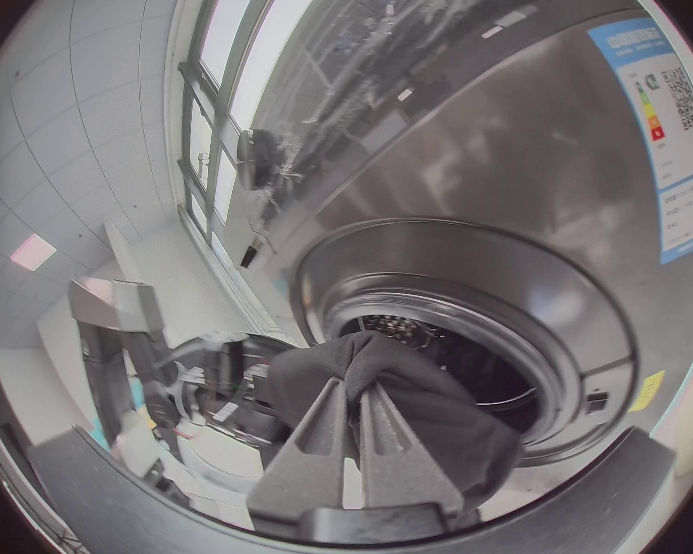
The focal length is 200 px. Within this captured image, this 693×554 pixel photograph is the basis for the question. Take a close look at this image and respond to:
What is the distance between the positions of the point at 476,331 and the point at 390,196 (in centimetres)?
11.5

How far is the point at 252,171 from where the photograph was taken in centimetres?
15.8

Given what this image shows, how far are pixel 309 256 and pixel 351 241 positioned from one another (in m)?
0.064

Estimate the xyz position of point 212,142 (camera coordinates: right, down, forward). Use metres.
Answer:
(-1.184, -1.168, 1.349)

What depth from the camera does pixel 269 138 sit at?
0.145 metres

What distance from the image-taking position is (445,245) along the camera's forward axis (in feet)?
0.386

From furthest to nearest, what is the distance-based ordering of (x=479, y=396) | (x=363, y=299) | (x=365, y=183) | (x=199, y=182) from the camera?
(x=199, y=182)
(x=479, y=396)
(x=363, y=299)
(x=365, y=183)

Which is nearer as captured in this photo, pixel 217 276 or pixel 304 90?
pixel 304 90

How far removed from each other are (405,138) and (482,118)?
3.9 cm

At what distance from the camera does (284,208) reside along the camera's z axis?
0.183 m

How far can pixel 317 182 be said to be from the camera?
0.141 meters

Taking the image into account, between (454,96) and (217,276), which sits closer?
(454,96)

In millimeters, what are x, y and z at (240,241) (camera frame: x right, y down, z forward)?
(-164, -54, 290)

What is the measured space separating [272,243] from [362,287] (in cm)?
12.4

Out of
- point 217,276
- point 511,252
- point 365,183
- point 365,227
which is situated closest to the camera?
point 511,252

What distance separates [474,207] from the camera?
89mm

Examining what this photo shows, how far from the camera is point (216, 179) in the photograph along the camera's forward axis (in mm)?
1720

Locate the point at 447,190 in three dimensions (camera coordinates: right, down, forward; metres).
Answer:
(0.052, -0.045, 0.092)

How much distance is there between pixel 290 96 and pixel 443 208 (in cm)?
13.2

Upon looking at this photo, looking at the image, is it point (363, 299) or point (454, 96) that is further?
point (363, 299)

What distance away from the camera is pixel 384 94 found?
0.078 m

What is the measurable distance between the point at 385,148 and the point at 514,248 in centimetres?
8.8

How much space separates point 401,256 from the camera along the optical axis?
0.485ft
